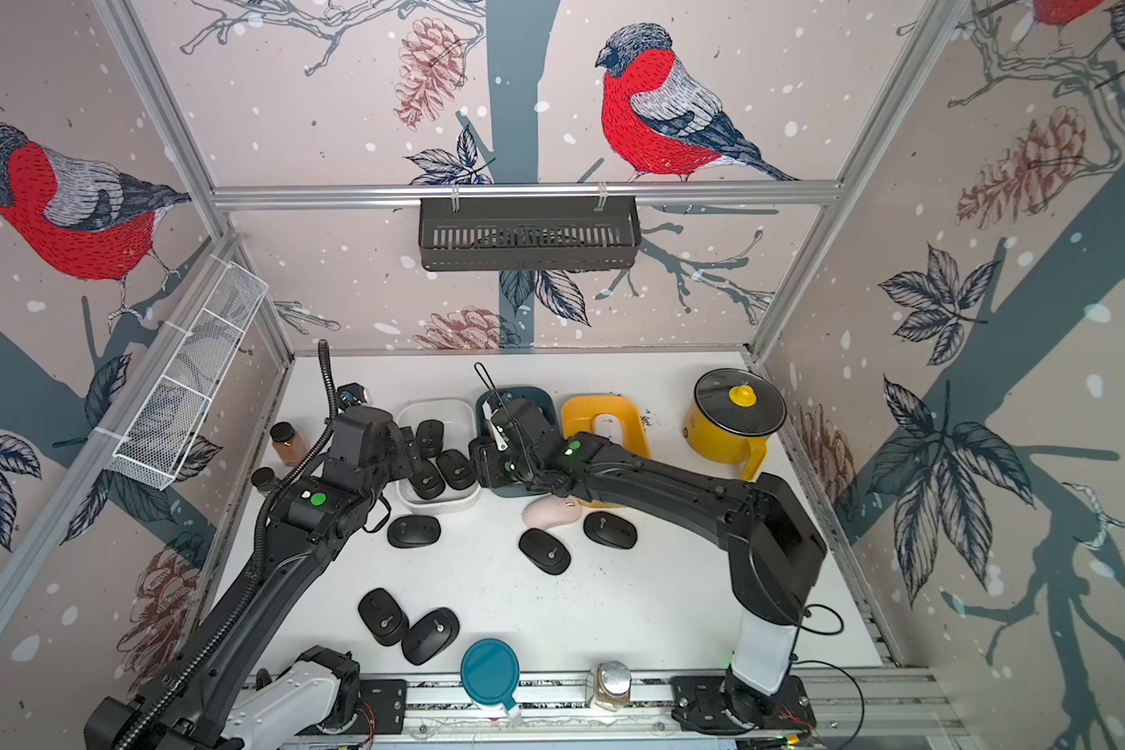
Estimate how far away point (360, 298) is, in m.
1.17
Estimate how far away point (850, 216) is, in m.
0.96
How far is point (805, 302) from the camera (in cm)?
110.9
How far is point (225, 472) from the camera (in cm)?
103.3
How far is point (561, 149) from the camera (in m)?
0.91
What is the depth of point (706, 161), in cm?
92.7
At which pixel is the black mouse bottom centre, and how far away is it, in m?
(433, 633), 0.792 m
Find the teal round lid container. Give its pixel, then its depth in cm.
(489, 666), 71.8 cm
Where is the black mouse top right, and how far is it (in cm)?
(610, 530), 90.7 cm
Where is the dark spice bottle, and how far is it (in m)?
(262, 478), 0.892 m
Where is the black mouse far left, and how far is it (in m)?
(404, 530), 0.908 m
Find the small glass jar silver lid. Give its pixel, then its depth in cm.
(613, 680), 67.3 cm
